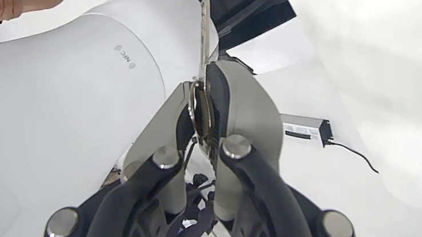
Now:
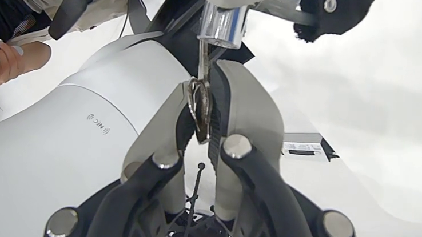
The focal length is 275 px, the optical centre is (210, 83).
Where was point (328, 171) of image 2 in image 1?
[323, 156]
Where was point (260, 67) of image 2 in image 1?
[280, 38]
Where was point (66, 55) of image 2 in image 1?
[72, 4]
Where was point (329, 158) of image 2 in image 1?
[324, 144]
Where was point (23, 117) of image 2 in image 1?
[48, 36]
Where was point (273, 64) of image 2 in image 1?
[312, 25]
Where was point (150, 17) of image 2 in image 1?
out of view
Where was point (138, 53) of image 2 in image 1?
out of view
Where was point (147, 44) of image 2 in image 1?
out of view
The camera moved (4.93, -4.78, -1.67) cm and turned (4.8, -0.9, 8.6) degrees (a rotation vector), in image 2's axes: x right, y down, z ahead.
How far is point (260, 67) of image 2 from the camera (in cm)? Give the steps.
In image 1: (280, 38)
Lens distortion: small
Corrected for the turn = (280, 38) rotated by (-4.8, 0.9, -8.6) degrees = (278, 51)
Parallax in x = 278 - 260 = 18 px
Pixels from centre = 278 - 210 = 68 px
Depth = (focal length * move right - pixels from centre * move ahead) / parallax = (275 * 4.93 - 68 * (-1.67)) / 18 = (1355.75 - (-113.56)) / 18 = 1469.31 / 18 = 81.6 cm
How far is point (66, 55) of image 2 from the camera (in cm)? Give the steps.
In image 1: (72, 4)
Lens distortion: small
Corrected for the turn = (72, 4) rotated by (-4.8, 0.9, -8.6) degrees = (71, 49)
Parallax in y = 49 - 55 = -6 px, too small to triangulate
Estimated depth ≈ 233.5 cm
